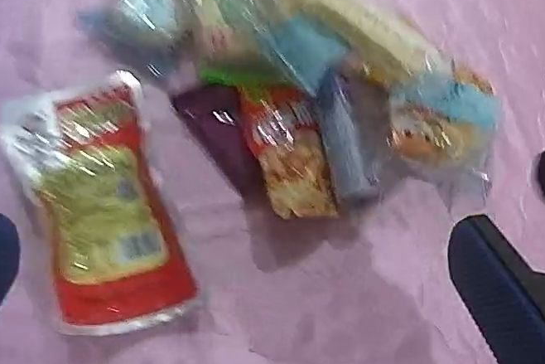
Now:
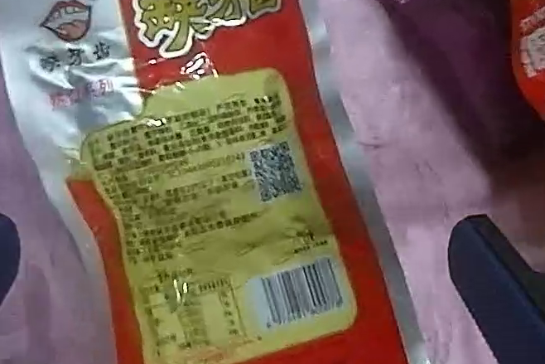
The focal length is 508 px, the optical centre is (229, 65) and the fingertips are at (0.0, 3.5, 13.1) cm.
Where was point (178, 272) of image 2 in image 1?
[82, 234]
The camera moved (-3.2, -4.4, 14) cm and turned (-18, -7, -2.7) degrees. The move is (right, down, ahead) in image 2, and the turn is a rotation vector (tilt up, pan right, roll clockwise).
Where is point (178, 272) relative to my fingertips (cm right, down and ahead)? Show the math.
Match in image 1: (82, 234)
Lens distortion: large, but it has little effect on this depth
Without the rotation = (82, 234) rotated by (18, 7, 2.7) degrees = (150, 61)
Shift in y = 61 - 272 = -211 px
Pixels from centre = 61 - 65 = -4 px
Depth = (focal length * move down - pixels from centre * move ahead) / shift = (508 * (-4.4) - (-4) * 14) / (-211) = (-2235.2 - (-56)) / (-211) = -2179.2 / (-211) = 10.3 cm
Right of the camera: about -1.1 cm
Down from the camera: about 4.5 cm
From the fingertips = (right, down, depth) - fingertips = (-1.1, 4.5, 10.3) - (0.0, 3.5, 13.1) = (-1.1, 1.0, -2.8) cm
Would the fingertips close on that exact spot? maybe
